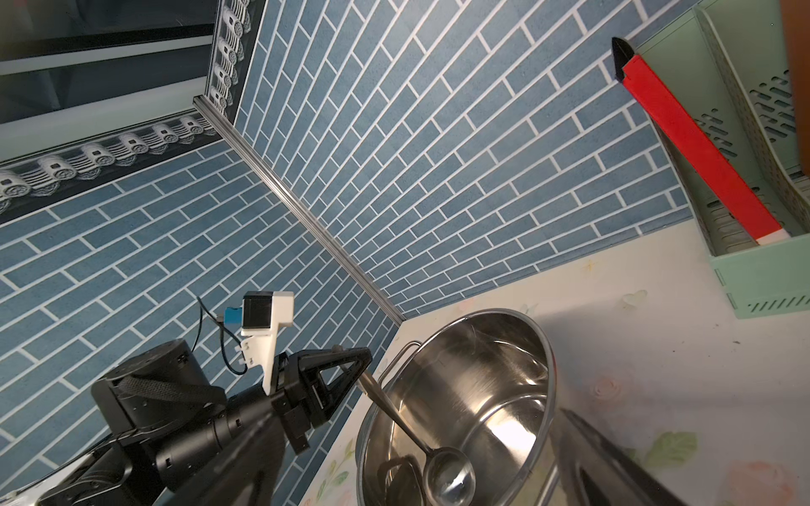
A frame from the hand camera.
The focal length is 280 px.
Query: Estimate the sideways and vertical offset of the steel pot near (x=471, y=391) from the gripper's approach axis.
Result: right by 9.7 cm, then down by 28.9 cm
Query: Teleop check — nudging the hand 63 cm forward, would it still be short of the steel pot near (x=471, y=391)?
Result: nope
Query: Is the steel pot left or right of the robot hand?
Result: right
